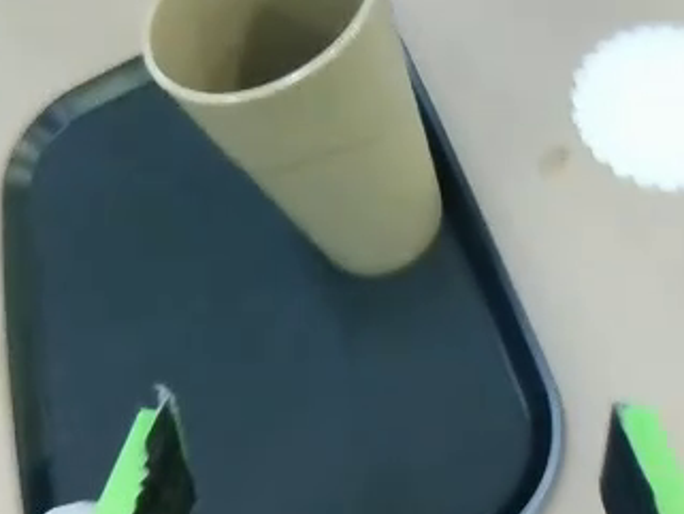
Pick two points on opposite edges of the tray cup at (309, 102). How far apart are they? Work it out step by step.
Actual size: about 7.3 cm
Opposite edges: (240, 169), (392, 25)
Apparent size = sqrt((392 - 240)^2 + (169 - 25)^2) = 209 px
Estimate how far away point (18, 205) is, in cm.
44.2
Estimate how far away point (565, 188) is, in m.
0.366
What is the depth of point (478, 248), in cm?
35.2
